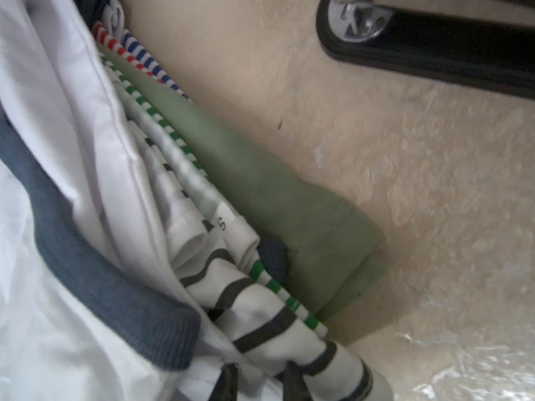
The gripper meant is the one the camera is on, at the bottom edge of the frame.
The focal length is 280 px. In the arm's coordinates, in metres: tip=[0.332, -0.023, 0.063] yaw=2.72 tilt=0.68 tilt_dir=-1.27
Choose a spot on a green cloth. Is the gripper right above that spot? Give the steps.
Green cloth: pixel (330, 236)
Spot straight below the gripper: (307, 338)
Gap right in the image: about 0.018 m
Gap up in the image: about 0.048 m
Image right, in the arm's axes = (cos(yaw), sin(yaw)) = (cos(2.72), sin(2.72)) = (-0.912, 0.409)
Image up, in the arm's axes = (-sin(yaw), cos(yaw)) = (-0.409, -0.912)
Move = gap right * image right + gap up * image up = 0.018 * (-0.912, 0.409) + 0.048 * (-0.409, -0.912) = (-0.036, -0.036) m
New position = tip + move = (0.332, -0.023) + (-0.036, -0.036) = (0.296, -0.059) m
Distance to move = sqrt((-0.036)^2 + (-0.036)^2) = 0.051 m
Lined up (within 0.02 m)? 0.051 >= 0.02, so no
